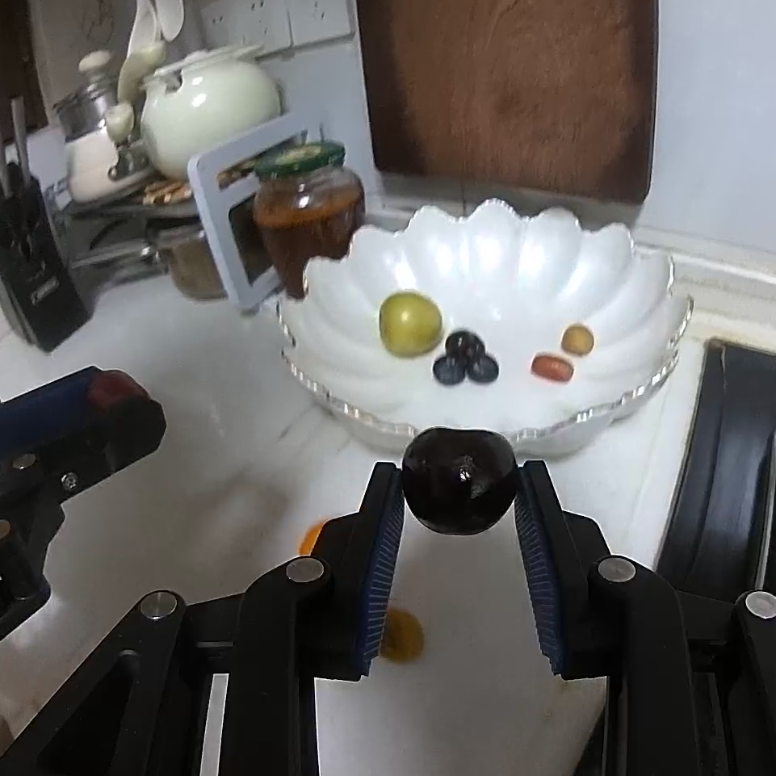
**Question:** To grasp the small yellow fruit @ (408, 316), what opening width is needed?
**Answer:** 4.6 cm.

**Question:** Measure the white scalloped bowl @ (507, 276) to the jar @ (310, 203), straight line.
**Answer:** 18.5 cm.

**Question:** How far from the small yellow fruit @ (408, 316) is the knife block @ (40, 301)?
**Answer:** 47.9 cm.

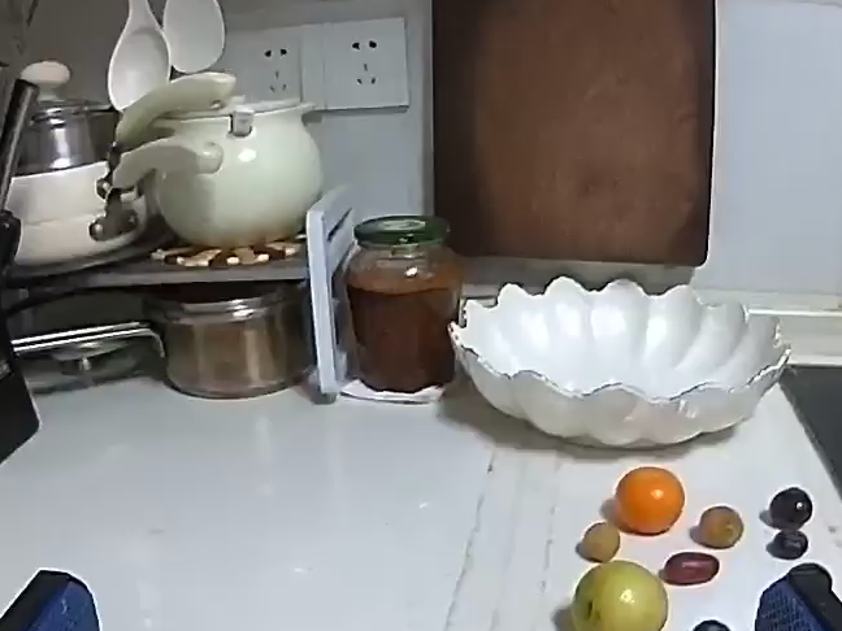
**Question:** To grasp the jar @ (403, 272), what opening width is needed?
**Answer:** 9.4 cm.

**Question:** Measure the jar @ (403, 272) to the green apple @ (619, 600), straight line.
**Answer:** 37.5 cm.

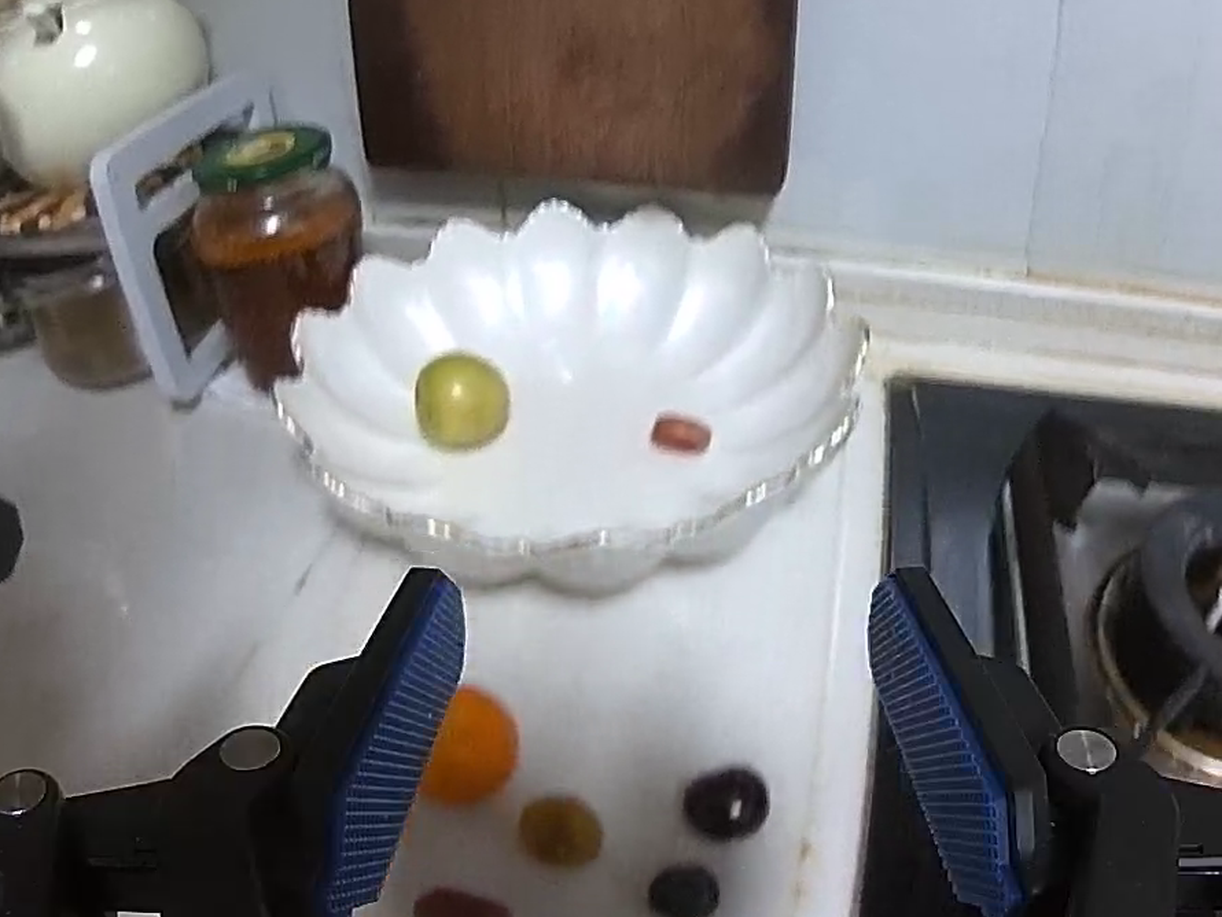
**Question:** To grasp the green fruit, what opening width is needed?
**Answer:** 4.7 cm.

